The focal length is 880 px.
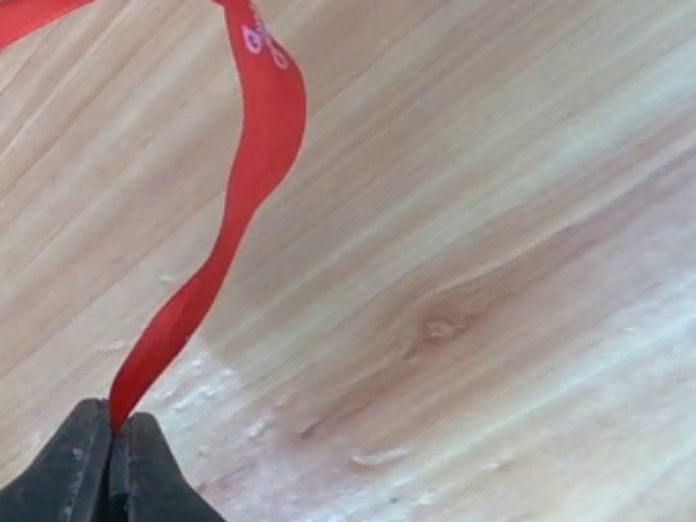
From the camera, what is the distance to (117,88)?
0.552 ft

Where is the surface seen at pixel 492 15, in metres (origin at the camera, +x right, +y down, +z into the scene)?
(0.023, -0.040, 0.155)

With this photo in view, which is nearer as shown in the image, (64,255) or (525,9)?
(525,9)

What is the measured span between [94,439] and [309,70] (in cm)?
7.9

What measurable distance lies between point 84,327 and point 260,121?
56 mm

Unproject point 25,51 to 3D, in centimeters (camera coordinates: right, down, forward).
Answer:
(-6.5, -4.3, 17.0)

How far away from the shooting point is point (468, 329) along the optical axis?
0.535ft

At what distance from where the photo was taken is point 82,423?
124 mm

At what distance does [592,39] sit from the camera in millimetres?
153

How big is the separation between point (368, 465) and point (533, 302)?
0.141 ft

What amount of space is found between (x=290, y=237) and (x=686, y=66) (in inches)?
2.69

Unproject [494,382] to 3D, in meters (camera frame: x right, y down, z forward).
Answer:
(0.025, 0.022, 0.164)

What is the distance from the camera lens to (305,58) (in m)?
0.16

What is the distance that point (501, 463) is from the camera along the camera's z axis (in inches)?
6.51

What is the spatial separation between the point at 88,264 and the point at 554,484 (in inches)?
3.84

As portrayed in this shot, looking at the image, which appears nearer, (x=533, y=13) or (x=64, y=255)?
(x=533, y=13)

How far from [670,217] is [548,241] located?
18 millimetres

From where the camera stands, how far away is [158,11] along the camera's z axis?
165 mm

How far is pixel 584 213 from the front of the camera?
0.516ft

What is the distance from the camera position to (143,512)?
9.0 centimetres
